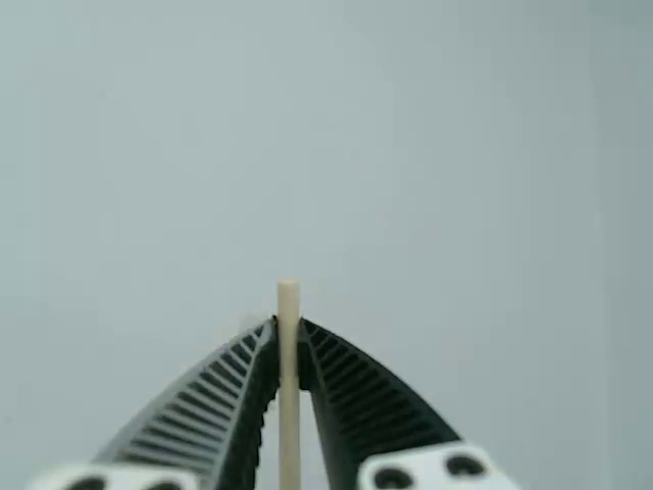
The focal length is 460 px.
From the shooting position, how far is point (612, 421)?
0.542 metres
